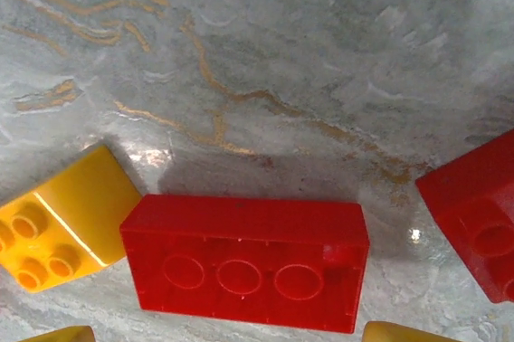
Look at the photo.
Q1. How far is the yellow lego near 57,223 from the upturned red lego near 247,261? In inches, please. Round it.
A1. Straight line: 2 in.

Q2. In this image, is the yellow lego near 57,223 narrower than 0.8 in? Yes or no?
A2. No

